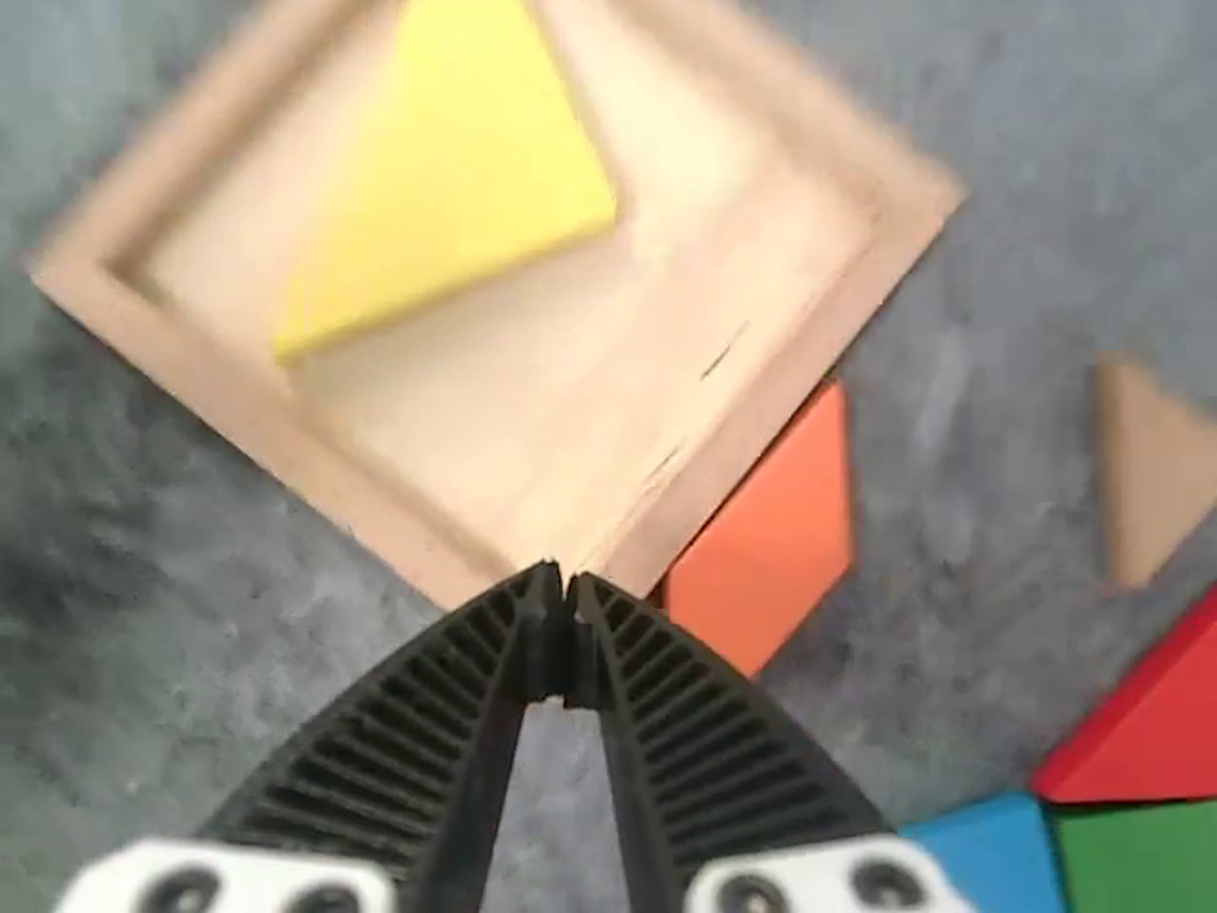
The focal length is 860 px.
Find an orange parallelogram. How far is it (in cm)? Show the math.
Position in the image: (772, 541)
Edge pixels: (739, 487), (843, 573)
Size in pixels = sqrt((843 - 739)^2 + (573 - 487)^2) = 135 px
Physical size: about 2.5 cm
Distance from the camera = focal length * physical size / size in pixels = 860 * 2.5 / 135 = 15.9 cm
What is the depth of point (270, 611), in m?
0.165
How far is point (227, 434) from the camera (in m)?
0.163
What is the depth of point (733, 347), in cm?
16.5
